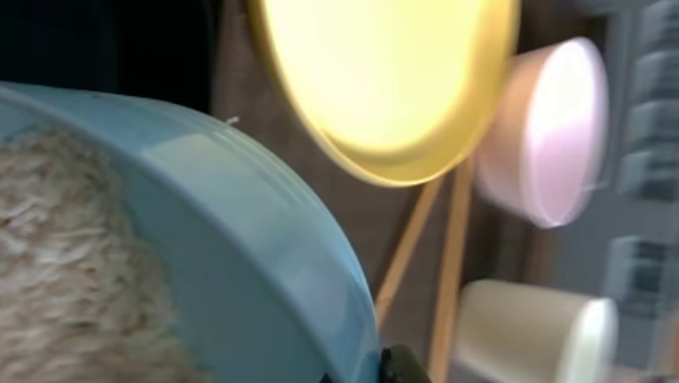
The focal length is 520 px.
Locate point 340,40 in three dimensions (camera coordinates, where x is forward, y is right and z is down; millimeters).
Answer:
(237, 1, -69)

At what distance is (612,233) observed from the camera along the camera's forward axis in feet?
1.38

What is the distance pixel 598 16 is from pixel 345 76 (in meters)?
0.29

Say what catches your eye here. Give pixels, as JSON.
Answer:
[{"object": "bowl", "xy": [255, 250]}]

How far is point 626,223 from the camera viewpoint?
0.41m

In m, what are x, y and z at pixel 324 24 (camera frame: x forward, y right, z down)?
(0.228, -0.006, -0.073)

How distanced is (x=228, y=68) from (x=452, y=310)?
0.23m

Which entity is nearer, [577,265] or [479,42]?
[479,42]

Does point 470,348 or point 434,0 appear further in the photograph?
point 470,348

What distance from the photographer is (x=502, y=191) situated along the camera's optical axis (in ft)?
1.04

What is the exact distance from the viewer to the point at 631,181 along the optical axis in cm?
41.0

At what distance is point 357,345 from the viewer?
0.08 m

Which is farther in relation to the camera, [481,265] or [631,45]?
[631,45]

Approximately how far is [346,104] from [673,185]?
0.30 metres

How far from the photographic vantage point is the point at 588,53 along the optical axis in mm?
331

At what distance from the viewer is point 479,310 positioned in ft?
1.08

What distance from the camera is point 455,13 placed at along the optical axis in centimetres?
29.6

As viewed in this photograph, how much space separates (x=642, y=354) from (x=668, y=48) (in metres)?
0.24
